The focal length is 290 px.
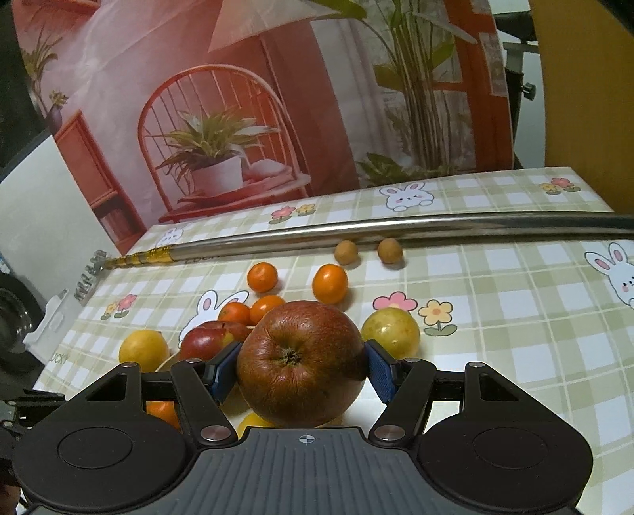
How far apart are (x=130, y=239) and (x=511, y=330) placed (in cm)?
104.8

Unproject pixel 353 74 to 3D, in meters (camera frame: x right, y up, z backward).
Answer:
(0.105, 0.421, -0.505)

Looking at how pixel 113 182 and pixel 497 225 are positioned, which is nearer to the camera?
pixel 497 225

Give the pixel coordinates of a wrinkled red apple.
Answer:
(302, 362)

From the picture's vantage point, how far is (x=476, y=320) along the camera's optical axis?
0.735ft

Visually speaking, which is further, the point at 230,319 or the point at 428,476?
the point at 230,319

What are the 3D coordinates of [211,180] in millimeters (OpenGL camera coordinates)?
(-242, 252, -724)

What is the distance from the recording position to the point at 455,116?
1.680ft

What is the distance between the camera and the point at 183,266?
46.1 cm

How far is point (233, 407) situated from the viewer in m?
0.231

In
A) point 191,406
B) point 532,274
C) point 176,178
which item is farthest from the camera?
point 176,178

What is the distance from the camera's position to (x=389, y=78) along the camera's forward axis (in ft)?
1.626

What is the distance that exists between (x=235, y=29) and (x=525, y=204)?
633 millimetres

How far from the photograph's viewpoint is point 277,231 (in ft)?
1.270

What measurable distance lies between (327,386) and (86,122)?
0.949 meters

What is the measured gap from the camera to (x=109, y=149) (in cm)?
66.6

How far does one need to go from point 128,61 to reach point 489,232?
83.7cm

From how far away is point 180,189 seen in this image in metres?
0.751
